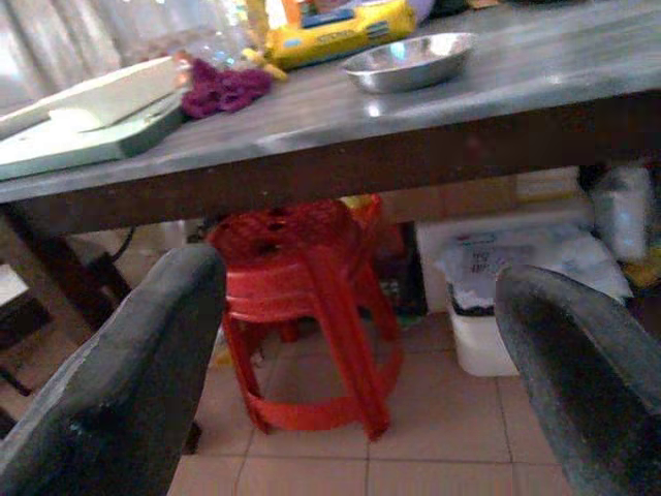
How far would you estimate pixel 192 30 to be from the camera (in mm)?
959

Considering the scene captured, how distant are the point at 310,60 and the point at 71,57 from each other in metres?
0.746

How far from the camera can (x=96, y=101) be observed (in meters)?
0.533

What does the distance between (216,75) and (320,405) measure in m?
0.609

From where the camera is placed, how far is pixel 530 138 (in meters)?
0.370

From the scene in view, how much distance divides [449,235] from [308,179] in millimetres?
597

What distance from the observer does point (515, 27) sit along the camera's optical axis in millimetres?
557

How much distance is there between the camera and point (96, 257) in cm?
89.7

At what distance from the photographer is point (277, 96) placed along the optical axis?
55.0cm

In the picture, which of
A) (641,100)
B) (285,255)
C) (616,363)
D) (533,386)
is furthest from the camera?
(285,255)

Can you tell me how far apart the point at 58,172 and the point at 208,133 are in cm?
19.1

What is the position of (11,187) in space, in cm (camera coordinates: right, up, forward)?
(-38.8, 7.2, 49.8)

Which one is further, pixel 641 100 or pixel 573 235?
pixel 573 235

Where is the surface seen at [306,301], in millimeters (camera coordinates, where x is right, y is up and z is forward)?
(-46, -89, 692)

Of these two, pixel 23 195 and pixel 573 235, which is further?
pixel 573 235

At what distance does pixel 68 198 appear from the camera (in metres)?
0.496

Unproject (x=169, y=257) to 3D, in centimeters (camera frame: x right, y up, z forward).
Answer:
(-3.6, -0.2, 9.0)

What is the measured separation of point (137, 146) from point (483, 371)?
2.675 feet

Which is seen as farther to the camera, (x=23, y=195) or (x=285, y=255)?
(x=285, y=255)

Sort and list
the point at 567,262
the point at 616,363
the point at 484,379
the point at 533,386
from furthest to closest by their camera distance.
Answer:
the point at 484,379 → the point at 567,262 → the point at 533,386 → the point at 616,363

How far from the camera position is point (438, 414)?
89.0 centimetres

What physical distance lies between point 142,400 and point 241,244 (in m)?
0.697

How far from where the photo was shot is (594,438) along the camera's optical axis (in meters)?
0.067
